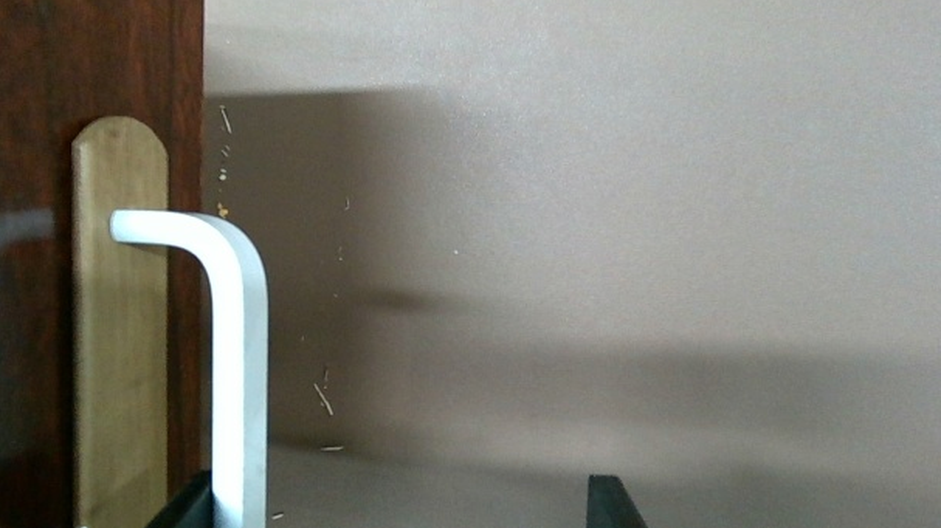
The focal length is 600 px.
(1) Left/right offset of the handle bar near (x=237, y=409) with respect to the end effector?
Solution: Something like 0.036 meters left.
